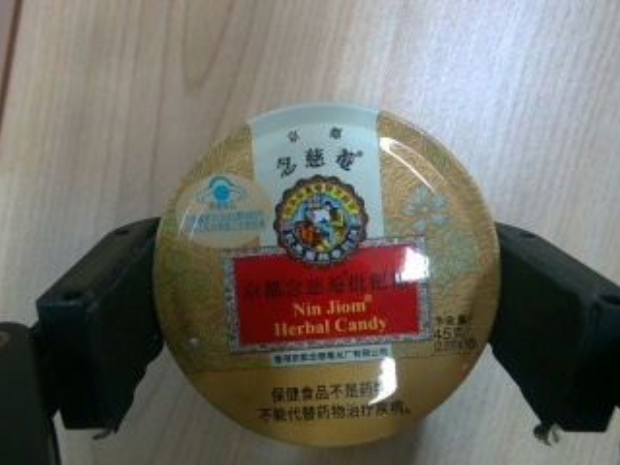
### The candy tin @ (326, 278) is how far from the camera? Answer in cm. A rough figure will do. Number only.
8

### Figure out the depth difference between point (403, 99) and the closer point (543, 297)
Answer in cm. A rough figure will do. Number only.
3

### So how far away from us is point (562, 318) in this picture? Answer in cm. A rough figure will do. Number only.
7

